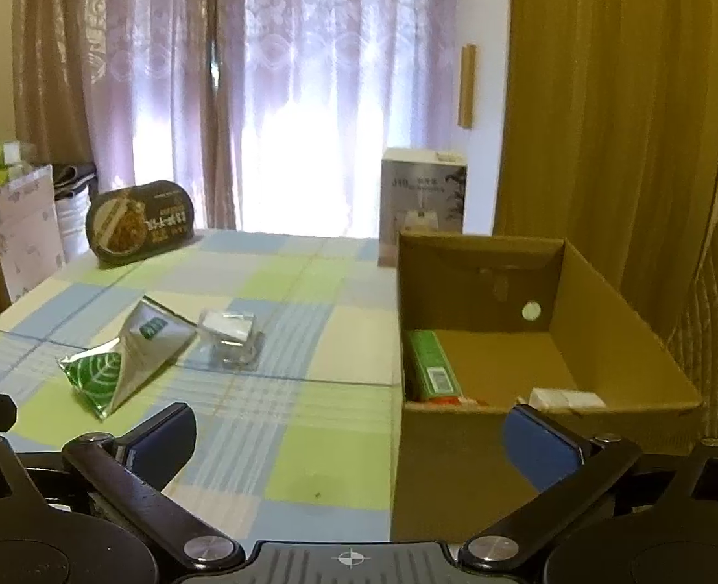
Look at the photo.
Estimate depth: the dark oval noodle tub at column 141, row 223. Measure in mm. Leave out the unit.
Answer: 781
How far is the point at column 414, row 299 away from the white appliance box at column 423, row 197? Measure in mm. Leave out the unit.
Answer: 205
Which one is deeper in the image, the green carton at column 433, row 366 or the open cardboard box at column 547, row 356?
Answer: open cardboard box
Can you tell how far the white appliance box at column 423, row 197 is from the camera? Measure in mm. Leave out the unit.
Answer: 731
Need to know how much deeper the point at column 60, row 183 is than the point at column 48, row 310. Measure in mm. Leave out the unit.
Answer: 831
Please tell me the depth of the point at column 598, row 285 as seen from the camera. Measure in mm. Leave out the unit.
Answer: 456
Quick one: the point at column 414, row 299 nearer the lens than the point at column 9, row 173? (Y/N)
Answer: Y
